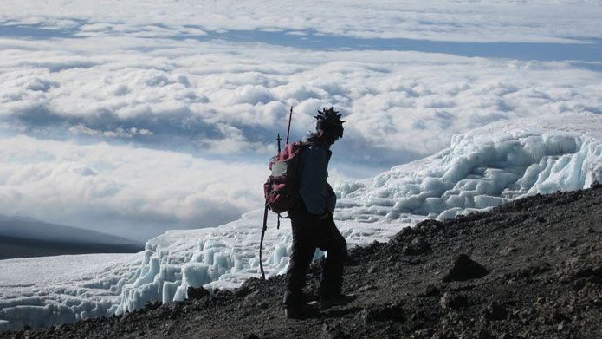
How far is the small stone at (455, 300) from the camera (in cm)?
671.5
